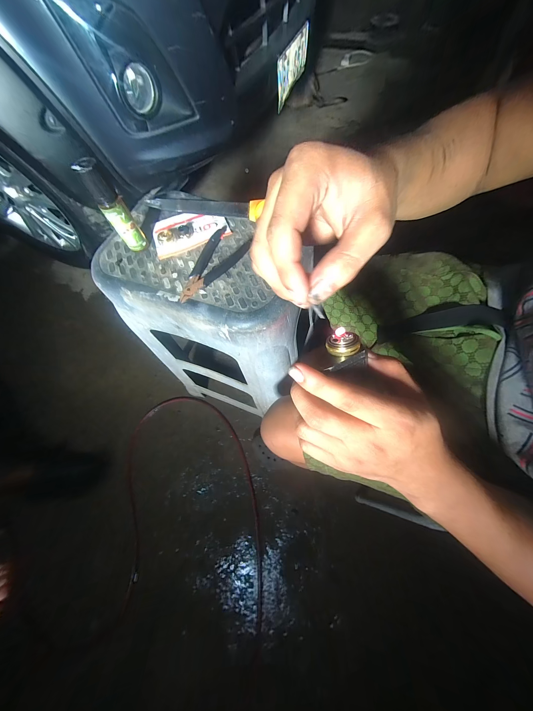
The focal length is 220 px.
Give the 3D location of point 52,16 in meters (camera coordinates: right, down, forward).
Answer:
(-0.407, -0.643, 0.425)

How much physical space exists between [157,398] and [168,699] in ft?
2.669

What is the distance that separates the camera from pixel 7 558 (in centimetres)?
63.5

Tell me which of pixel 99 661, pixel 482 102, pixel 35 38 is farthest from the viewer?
pixel 99 661

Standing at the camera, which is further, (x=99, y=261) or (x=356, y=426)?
(x=99, y=261)

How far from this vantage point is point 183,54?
54.0 cm

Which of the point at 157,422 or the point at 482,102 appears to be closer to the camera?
the point at 482,102

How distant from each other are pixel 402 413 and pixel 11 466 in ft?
3.630

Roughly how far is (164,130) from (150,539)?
1210 mm

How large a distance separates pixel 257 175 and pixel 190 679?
2.157 meters

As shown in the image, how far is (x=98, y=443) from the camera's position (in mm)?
817

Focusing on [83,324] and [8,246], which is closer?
[83,324]

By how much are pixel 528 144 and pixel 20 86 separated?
2.994ft

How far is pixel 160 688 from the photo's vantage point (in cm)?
61.1

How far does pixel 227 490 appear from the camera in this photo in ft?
2.411

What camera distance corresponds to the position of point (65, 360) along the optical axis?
93.2 cm

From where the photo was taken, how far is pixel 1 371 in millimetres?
833

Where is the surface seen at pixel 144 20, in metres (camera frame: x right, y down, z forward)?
(-0.258, -0.709, 0.475)

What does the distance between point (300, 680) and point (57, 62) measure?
5.135ft

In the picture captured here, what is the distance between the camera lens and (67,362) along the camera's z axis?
0.930 m

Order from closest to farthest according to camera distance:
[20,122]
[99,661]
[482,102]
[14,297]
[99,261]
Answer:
1. [482,102]
2. [99,261]
3. [20,122]
4. [99,661]
5. [14,297]

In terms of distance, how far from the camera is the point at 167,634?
0.604 m

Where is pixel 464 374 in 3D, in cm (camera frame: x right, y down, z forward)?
(27.0, 2.5, 30.6)
